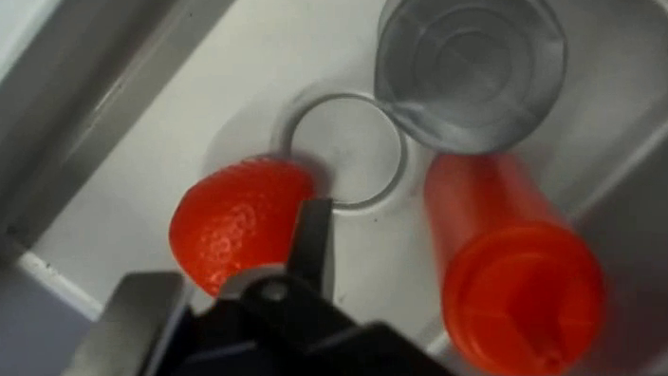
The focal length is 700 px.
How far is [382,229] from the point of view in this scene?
232mm

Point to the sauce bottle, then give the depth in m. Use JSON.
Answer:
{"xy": [522, 295], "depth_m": 0.139}

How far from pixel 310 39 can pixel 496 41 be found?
0.08 m

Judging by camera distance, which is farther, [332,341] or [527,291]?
[527,291]

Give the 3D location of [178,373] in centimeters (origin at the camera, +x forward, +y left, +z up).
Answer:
(11.3, 2.4, -2.9)

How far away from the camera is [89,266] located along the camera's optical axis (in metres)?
0.25

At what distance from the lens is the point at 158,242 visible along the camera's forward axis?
0.24 m

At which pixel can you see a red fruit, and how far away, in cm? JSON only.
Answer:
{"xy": [238, 219], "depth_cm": 20.6}

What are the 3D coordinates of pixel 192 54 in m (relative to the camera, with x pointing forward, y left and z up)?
(0.220, 0.044, 0.042)

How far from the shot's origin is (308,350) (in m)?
0.10

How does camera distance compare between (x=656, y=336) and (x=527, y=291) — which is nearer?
(x=527, y=291)

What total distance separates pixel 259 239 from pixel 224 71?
0.181 feet

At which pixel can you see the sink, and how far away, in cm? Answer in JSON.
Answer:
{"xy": [6, 15], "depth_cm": 15.2}

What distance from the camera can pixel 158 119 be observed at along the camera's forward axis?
0.752ft

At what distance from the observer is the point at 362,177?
0.23m

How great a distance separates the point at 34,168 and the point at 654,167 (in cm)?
19.3

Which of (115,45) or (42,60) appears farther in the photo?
(115,45)

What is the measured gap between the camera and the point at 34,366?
23.0 cm

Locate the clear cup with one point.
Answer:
(469, 57)

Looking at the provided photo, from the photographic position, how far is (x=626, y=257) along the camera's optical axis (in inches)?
7.45

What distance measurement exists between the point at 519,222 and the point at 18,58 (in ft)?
0.37
